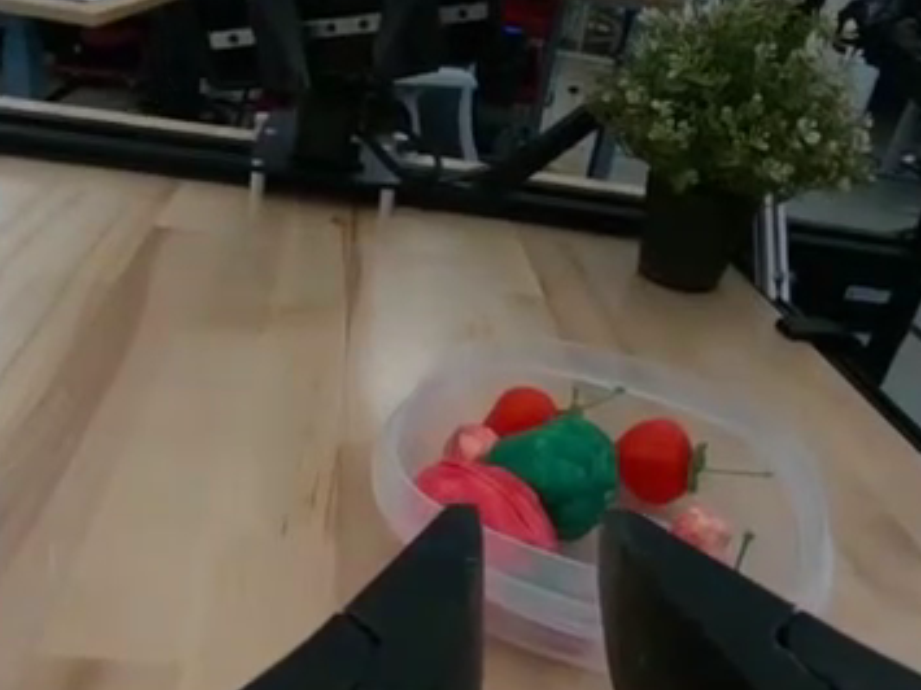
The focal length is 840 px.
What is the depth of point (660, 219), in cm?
65.4
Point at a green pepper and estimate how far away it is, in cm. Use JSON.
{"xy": [559, 455], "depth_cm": 33.4}
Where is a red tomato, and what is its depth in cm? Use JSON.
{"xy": [525, 408], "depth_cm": 38.7}
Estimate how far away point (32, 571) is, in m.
0.300
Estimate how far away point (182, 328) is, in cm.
47.8
